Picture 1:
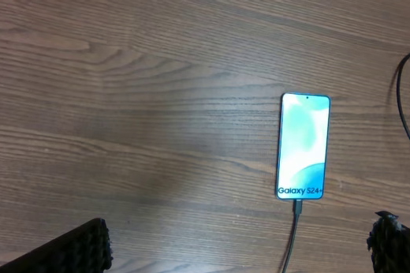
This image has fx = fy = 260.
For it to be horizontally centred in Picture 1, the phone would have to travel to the left.
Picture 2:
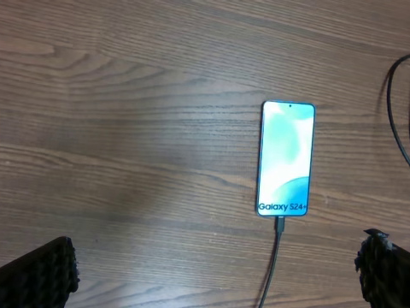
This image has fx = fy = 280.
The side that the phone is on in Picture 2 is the right.
